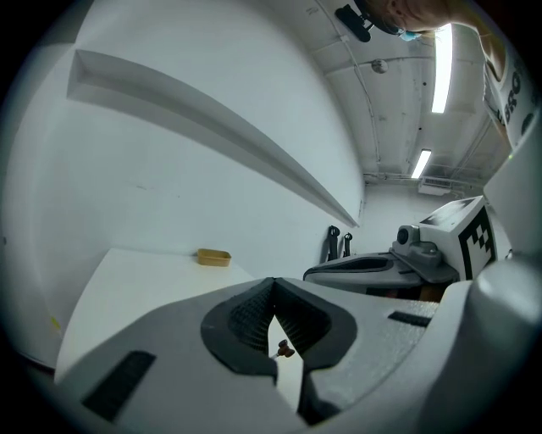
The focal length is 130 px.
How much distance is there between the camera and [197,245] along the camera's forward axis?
61.8 cm

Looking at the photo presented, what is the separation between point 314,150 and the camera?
3.510ft

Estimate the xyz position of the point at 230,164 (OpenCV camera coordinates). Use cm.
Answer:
(-23.8, -29.7, 69.9)

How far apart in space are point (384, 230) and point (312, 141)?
4546 millimetres

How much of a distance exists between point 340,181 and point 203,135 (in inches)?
69.09

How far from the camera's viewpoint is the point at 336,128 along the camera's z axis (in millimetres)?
1496

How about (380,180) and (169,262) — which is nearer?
(169,262)

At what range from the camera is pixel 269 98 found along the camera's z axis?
63.2 centimetres

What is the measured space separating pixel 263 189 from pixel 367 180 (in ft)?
15.25

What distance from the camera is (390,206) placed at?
354.9 centimetres

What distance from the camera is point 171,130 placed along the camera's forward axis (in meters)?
0.44

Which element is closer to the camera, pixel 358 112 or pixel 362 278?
pixel 362 278

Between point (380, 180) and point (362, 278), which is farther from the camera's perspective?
point (380, 180)

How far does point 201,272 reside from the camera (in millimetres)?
475

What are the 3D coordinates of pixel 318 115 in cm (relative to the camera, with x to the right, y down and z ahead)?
(49.7, -105.2, 109.7)

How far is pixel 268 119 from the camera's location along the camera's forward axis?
2.134ft

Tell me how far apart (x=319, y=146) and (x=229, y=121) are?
92.4 centimetres
